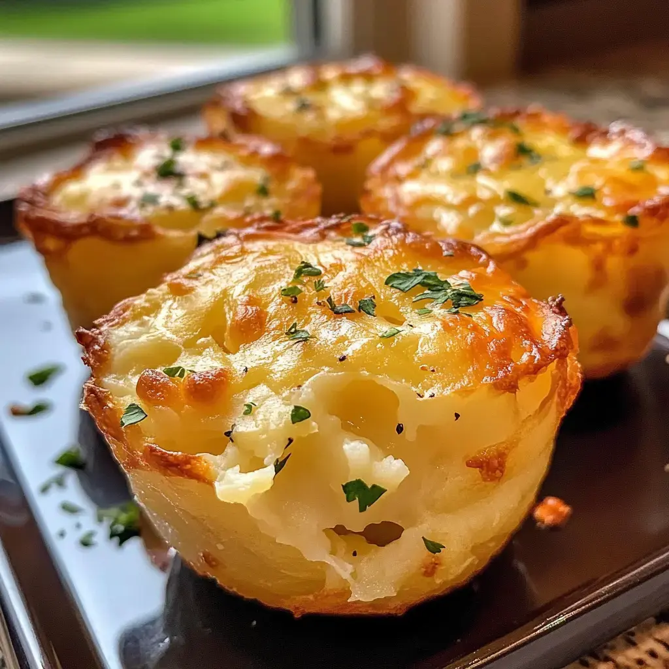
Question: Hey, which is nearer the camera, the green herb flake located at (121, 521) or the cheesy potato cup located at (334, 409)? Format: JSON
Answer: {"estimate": "cheesy potato cup"}

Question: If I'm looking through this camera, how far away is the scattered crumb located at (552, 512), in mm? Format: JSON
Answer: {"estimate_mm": 201}

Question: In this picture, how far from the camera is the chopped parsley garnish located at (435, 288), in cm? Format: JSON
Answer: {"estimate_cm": 19.0}

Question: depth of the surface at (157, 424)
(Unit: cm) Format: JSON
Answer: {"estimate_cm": 17.7}

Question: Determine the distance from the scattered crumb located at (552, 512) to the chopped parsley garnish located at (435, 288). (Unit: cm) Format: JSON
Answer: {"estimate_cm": 4.1}

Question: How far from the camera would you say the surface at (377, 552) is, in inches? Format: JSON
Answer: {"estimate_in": 6.8}

